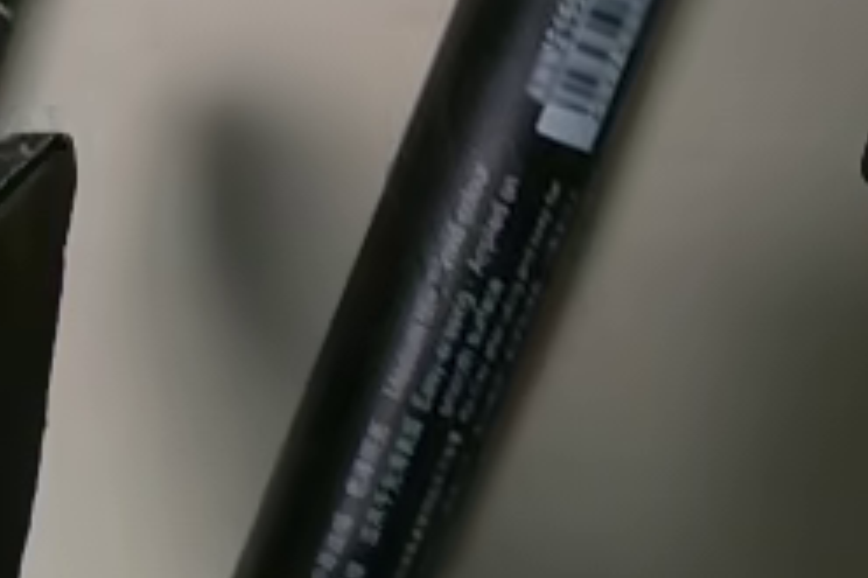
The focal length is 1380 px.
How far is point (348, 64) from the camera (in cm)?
14.1
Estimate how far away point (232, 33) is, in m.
0.14
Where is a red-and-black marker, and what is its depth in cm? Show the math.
Pixel: (551, 26)
Edge pixels: (388, 187), (557, 253)
Size in pixels = sqrt((557 - 388)^2 + (253 - 187)^2) = 181 px
Physical size ≈ 1.7 cm
Depth = focal length * physical size / size in pixels = 1380 * 1.7 / 181 = 13.0 cm
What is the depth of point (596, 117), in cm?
12.6
